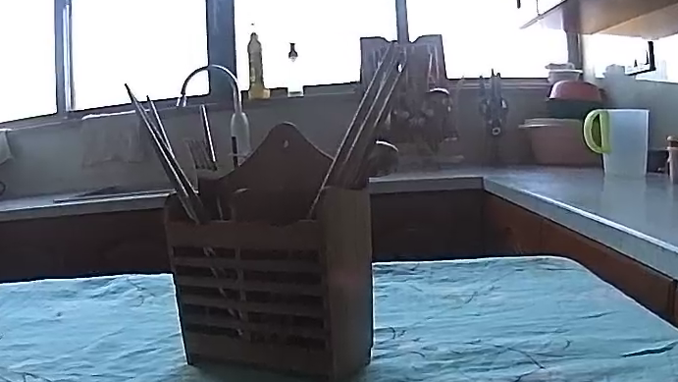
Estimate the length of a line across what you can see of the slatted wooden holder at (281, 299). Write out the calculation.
True size ~ 15.6 cm
Opposite edges: (175, 293), (371, 284)
Apparent size = sqrt((371 - 175)**2 + (293 - 284)**2) = 196 px
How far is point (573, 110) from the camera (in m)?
1.760
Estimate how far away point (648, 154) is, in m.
1.324
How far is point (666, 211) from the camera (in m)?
0.761
